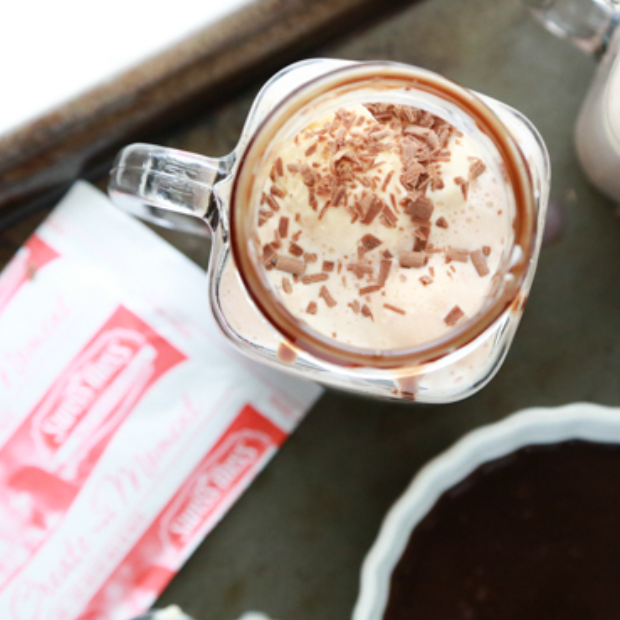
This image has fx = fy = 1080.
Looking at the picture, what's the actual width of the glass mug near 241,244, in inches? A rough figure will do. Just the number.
4
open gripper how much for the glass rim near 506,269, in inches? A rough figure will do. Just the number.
3
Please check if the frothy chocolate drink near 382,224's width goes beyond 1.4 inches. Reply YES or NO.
YES
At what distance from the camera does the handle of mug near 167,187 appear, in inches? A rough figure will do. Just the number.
11
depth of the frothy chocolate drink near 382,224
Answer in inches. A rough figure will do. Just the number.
11
